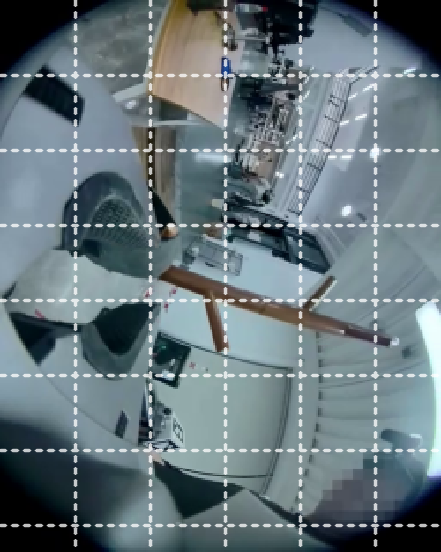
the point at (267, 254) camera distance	3.73 m
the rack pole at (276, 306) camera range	0.20 m
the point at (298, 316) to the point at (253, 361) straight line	1.95 m
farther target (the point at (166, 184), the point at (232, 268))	the point at (232, 268)
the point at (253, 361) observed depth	1.70 m
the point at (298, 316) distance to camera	0.20 m
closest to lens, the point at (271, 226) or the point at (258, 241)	the point at (258, 241)
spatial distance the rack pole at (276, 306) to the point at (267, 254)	3.81 m
